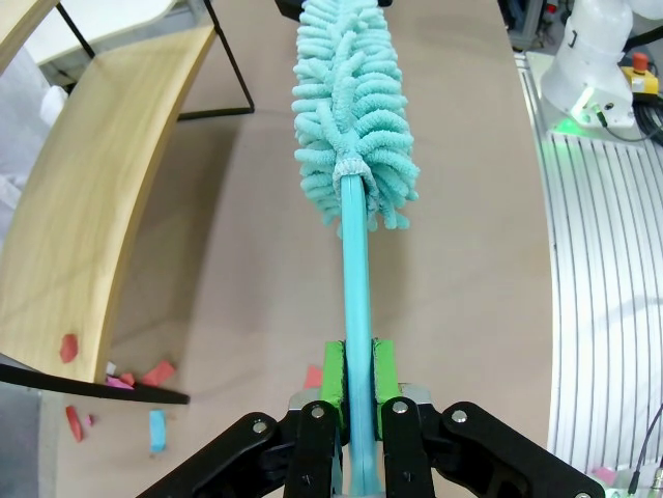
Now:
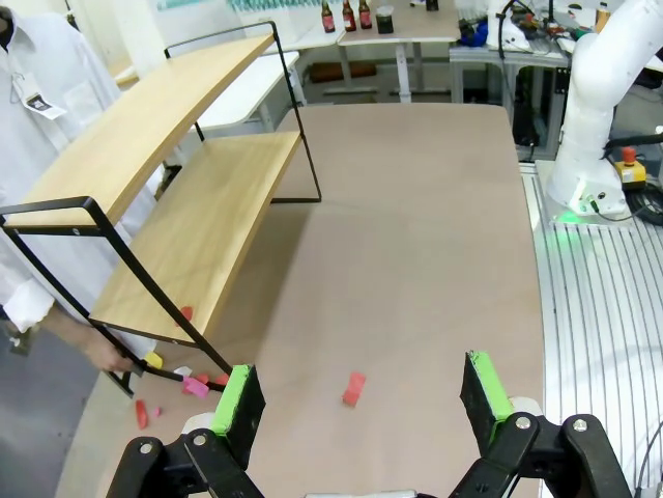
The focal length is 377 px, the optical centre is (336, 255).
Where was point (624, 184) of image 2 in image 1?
[633, 94]
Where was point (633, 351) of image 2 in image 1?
[640, 303]
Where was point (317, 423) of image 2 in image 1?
hidden
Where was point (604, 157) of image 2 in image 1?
[617, 62]
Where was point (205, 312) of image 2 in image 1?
[92, 342]
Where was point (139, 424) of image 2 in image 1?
[75, 436]
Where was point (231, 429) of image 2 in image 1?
on the gripper
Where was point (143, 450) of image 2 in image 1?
on the gripper
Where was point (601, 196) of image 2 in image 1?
[608, 107]
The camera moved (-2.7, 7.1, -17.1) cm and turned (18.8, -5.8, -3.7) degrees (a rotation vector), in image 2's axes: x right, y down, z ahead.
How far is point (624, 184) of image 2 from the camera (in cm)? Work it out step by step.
In image 1: (633, 94)
Lens distortion: too large to triangulate
Estimated depth ≈ 75.9 cm
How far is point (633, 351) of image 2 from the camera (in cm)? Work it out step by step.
In image 1: (640, 303)
Lens distortion: too large to triangulate
Estimated depth ≈ 53.6 cm
